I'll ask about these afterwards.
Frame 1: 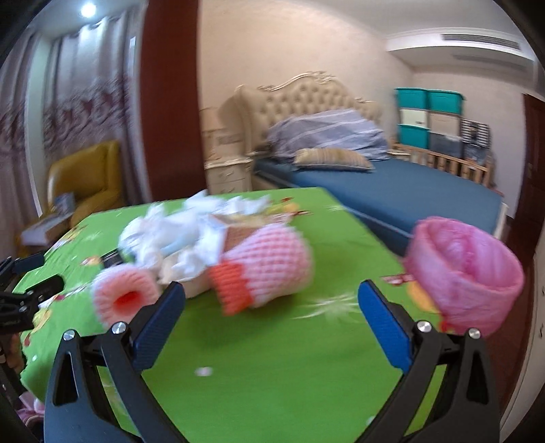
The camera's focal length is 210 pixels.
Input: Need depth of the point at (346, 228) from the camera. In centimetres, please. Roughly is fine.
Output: 37
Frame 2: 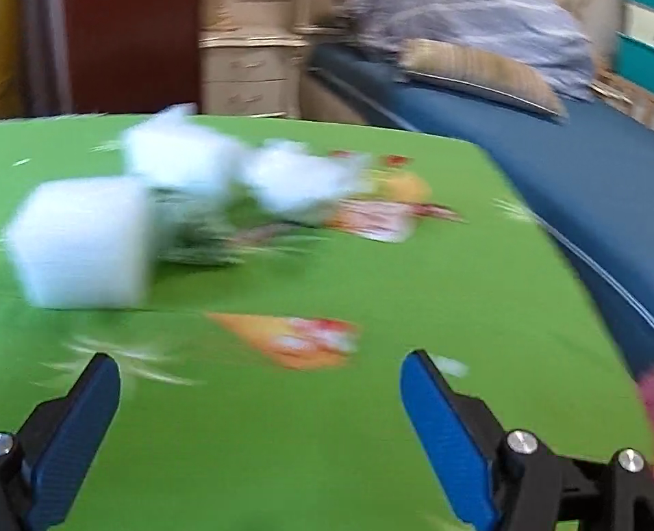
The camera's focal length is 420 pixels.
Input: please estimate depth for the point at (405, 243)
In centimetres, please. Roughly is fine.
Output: 29
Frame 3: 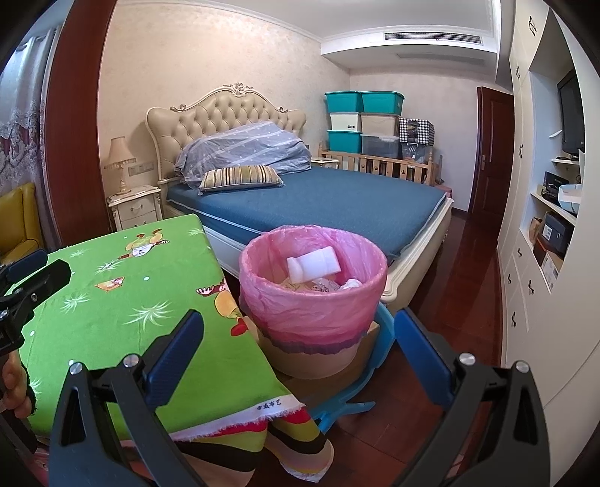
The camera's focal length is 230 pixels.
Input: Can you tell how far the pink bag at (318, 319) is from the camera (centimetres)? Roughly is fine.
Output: 28
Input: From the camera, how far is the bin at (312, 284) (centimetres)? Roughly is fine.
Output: 46
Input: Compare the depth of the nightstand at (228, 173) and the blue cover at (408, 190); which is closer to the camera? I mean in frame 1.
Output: blue cover
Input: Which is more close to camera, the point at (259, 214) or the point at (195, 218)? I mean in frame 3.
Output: point at (195, 218)
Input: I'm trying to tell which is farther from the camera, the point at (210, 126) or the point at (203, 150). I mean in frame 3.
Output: point at (210, 126)
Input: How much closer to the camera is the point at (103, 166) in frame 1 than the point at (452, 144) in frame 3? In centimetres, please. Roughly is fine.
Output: 157
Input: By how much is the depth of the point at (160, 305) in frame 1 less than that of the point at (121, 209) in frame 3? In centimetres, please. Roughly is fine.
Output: 130
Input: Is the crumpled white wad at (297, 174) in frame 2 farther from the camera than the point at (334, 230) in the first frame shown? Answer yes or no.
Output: no
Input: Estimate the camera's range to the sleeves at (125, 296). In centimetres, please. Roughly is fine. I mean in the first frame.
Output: 17
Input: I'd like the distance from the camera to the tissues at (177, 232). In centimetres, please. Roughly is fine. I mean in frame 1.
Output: 29
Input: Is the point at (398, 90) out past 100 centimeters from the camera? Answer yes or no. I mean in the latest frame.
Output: yes
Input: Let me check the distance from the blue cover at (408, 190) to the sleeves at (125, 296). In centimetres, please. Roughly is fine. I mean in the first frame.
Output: 124
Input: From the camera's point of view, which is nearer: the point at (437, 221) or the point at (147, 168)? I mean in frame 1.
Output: point at (437, 221)
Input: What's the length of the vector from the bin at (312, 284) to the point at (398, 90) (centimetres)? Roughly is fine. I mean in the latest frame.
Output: 414
